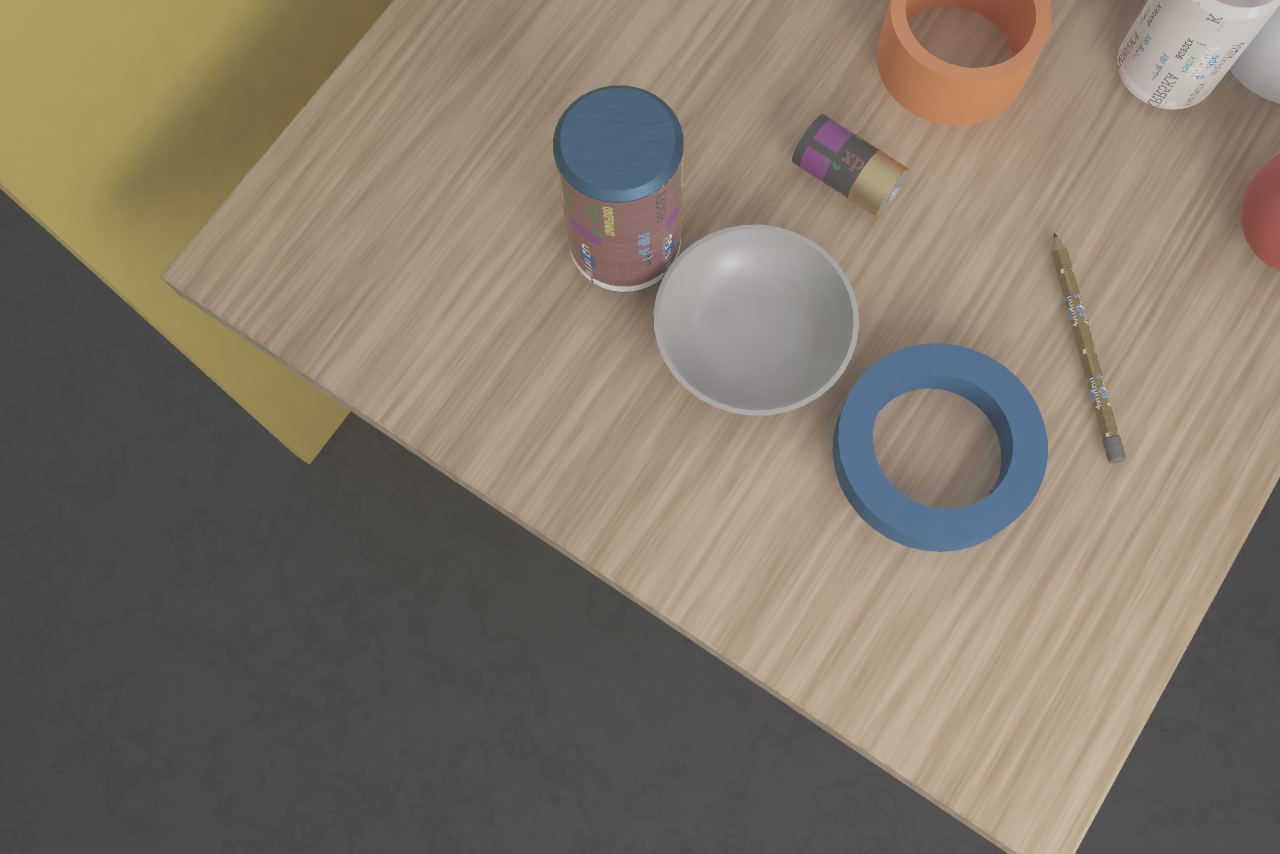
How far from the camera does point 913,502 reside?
646mm

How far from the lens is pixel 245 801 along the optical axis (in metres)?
1.223

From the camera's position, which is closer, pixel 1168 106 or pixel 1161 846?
pixel 1168 106

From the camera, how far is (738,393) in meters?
0.682

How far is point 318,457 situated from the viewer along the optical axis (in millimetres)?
1326

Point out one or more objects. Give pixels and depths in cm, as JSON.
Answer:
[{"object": "pencil", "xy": [1087, 353], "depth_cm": 68.4}]

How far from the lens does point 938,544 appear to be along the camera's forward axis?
0.644 metres

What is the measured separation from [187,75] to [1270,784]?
46.42 inches

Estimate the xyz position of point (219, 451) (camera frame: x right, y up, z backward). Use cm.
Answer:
(-46.4, -2.7, -133.0)

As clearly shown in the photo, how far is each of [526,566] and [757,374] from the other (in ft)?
2.137

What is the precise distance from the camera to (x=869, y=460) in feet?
2.144

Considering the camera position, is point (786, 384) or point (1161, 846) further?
point (1161, 846)

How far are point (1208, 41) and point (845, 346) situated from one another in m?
0.262

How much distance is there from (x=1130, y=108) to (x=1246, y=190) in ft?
0.302

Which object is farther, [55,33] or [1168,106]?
[1168,106]

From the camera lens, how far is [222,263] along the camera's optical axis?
0.720 metres

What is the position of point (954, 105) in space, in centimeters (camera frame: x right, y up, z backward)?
(18.7, 19.2, -71.7)

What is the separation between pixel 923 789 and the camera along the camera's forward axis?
629 mm
